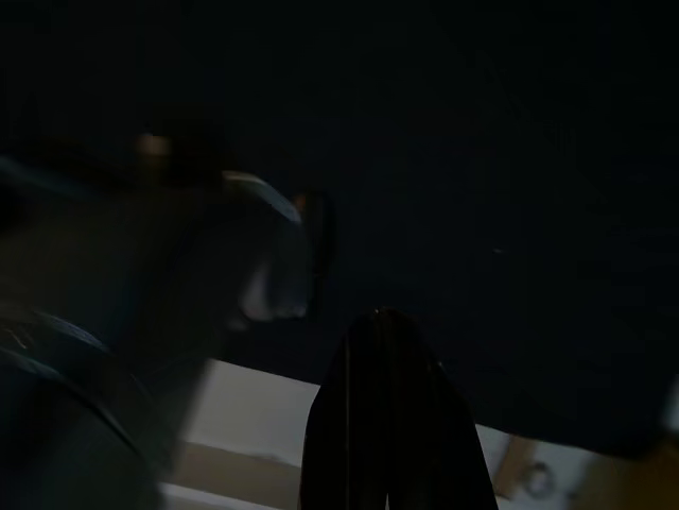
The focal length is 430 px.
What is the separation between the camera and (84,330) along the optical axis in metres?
0.118

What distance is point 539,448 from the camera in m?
0.647

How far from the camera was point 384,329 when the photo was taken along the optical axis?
0.290 ft

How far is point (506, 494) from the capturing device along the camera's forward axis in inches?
25.97

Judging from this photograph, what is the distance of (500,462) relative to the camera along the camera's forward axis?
65.6 centimetres

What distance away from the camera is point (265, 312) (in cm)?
28.5
